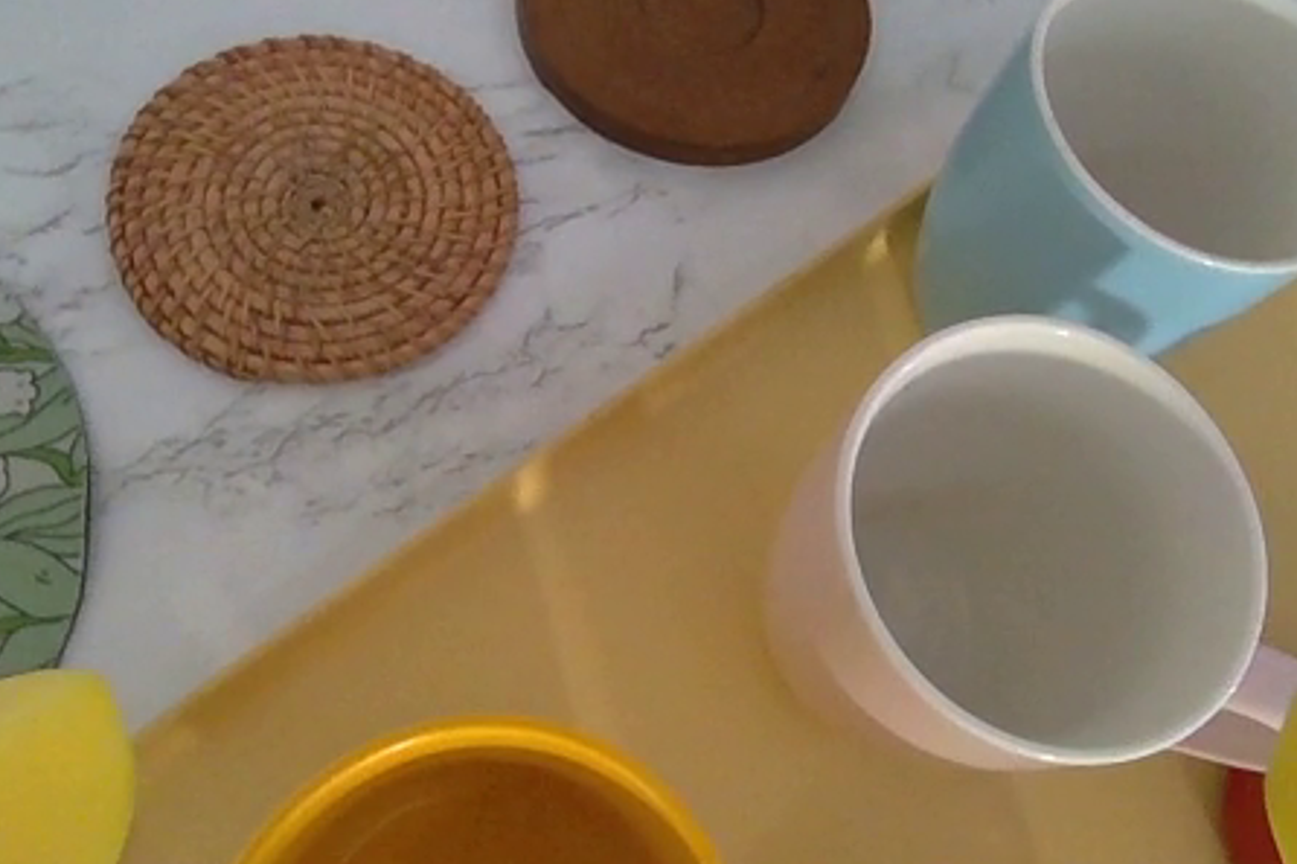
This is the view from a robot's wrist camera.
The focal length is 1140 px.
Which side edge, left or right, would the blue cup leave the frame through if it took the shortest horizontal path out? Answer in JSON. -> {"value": "right"}
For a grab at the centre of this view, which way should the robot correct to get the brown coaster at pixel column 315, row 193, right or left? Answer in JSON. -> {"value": "left"}
